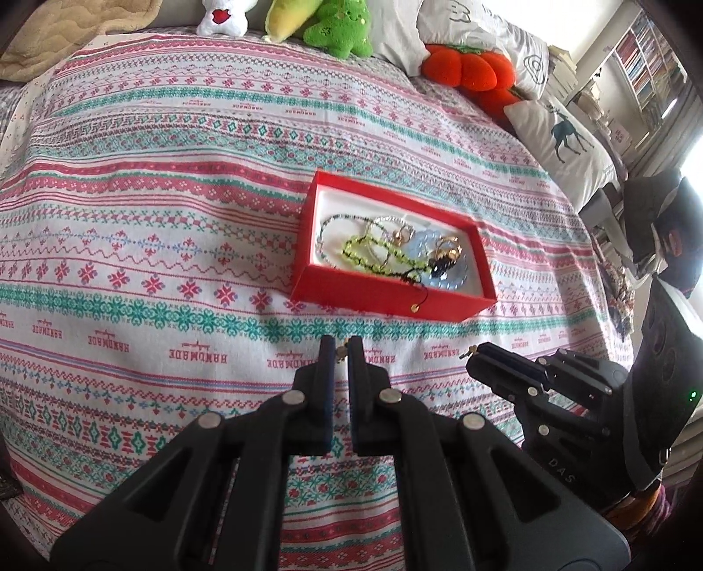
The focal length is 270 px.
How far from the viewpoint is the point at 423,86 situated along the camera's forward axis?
61.9 cm

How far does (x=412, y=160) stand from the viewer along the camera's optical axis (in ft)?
1.162

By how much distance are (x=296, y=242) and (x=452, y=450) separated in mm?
209

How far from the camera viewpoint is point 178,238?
0.179m

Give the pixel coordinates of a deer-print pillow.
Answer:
[567, 132]

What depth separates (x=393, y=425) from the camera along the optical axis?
0.235ft

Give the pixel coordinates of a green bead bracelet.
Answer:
(374,257)

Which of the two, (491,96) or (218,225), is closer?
(218,225)

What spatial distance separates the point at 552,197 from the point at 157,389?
0.679 metres

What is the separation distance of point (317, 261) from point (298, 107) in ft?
0.816

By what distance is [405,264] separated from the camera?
8.43 inches

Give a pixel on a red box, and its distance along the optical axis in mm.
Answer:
[382,303], 215 mm

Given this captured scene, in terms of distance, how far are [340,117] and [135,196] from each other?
0.276 m

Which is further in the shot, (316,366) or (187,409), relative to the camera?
(187,409)

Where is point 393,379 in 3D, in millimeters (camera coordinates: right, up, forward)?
(46, -87, 216)

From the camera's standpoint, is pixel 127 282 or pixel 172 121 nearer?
pixel 127 282

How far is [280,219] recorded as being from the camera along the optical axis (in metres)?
0.244

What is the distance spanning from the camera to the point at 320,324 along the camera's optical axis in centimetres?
20.5

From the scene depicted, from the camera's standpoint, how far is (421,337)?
0.780ft

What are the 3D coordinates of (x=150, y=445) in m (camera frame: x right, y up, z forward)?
(-0.126, -0.112, 0.121)

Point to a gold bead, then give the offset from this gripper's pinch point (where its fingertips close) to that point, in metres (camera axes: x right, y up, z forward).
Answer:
[414, 308], offset (0.060, 0.009, 0.080)
